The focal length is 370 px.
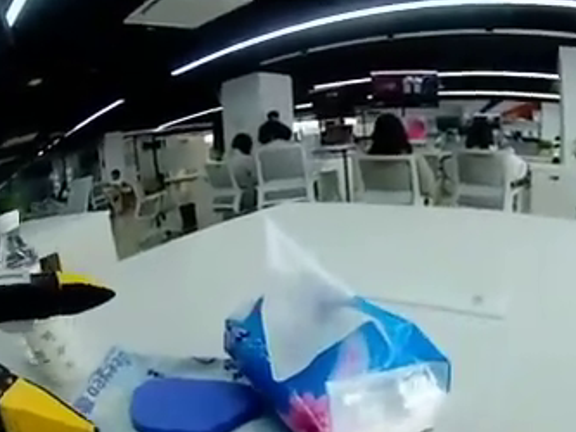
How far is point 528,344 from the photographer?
0.895 ft

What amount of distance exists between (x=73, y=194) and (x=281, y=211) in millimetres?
2028

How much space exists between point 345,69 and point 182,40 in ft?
7.384

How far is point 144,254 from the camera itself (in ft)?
2.613

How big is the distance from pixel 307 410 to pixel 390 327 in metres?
0.070

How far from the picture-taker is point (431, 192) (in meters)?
2.621

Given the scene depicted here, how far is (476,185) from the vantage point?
2.510 meters

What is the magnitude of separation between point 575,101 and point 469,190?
8.702ft

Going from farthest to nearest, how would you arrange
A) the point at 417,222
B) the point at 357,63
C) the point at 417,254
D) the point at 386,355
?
the point at 357,63, the point at 417,222, the point at 417,254, the point at 386,355

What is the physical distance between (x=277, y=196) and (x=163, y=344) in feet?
9.262

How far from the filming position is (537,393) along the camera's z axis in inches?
8.18

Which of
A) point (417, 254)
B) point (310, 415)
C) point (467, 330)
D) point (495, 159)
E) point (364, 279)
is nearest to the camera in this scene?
point (310, 415)

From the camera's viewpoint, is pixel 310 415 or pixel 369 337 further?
pixel 369 337

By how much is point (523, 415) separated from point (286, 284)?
0.636 feet

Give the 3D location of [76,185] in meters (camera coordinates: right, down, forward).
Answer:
(-1.556, -0.293, 2.388)

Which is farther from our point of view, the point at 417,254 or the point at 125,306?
the point at 417,254

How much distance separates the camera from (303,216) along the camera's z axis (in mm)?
984

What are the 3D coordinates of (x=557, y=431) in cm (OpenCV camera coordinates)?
(18.1, 13.8, 16.4)

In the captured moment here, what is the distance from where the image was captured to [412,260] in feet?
1.797

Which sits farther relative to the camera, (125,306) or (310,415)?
(125,306)

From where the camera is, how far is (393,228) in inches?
29.68

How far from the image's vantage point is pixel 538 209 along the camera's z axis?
8.191 ft

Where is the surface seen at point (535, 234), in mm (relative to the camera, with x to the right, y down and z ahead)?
(499, 16, 626)
